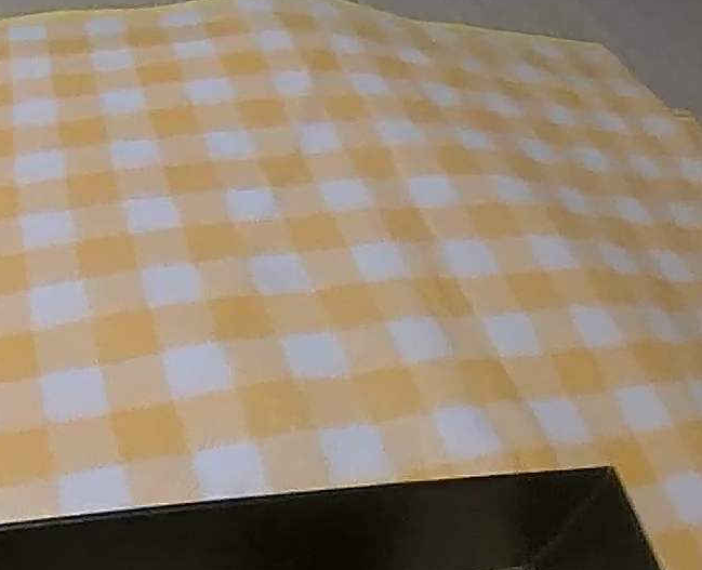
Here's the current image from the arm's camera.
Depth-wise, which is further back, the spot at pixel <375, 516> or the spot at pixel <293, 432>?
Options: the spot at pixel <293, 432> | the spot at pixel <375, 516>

the spot at pixel <293, 432>

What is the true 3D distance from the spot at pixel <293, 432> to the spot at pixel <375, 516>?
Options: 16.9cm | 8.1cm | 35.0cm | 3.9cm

8.1cm

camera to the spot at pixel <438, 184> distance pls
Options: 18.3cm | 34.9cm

34.9cm

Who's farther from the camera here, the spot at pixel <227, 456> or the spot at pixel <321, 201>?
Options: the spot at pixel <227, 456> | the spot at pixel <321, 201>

the spot at pixel <321, 201>

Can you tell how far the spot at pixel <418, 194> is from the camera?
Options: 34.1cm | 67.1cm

34.1cm

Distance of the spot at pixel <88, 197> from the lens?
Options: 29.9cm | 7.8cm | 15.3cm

29.9cm

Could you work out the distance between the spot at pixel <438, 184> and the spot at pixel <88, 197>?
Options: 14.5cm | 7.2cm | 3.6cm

14.5cm

